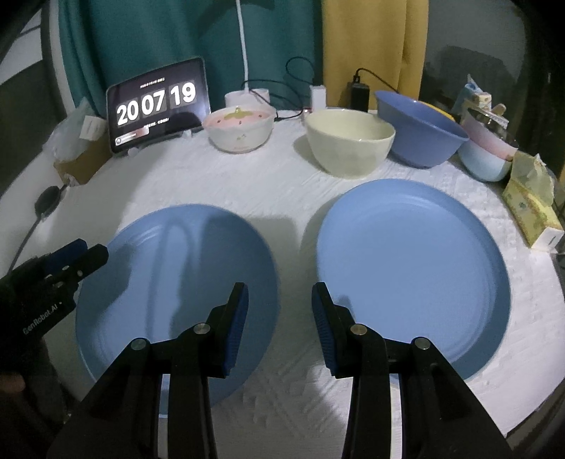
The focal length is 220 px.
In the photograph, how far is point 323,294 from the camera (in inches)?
4.00

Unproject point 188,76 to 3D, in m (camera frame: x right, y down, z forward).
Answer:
(-0.198, -0.336, 0.355)

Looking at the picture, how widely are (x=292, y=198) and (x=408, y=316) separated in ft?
0.57

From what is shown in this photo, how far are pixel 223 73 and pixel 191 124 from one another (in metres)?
0.14

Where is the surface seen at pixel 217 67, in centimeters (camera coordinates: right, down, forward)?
(-13.9, -36.4, 37.1)

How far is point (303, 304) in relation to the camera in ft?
0.53

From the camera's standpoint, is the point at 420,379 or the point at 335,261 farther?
the point at 335,261

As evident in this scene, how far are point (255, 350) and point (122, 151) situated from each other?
48.9 cm

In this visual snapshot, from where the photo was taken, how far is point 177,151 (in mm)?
355

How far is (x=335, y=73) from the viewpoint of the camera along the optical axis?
0.36 meters

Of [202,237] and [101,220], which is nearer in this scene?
[202,237]

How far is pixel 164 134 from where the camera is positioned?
385 millimetres

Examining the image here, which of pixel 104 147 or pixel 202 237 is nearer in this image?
pixel 202 237

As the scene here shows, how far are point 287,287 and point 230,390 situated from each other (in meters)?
0.10

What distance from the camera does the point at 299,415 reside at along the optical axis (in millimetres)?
104

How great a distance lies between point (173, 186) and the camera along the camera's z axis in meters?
0.28

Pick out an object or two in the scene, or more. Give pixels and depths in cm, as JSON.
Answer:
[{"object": "table", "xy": [282, 197], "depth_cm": 25.0}, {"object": "clock", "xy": [157, 104], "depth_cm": 35.9}, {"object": "white bowl", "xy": [241, 132], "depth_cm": 28.3}]

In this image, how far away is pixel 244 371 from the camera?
10.9 centimetres
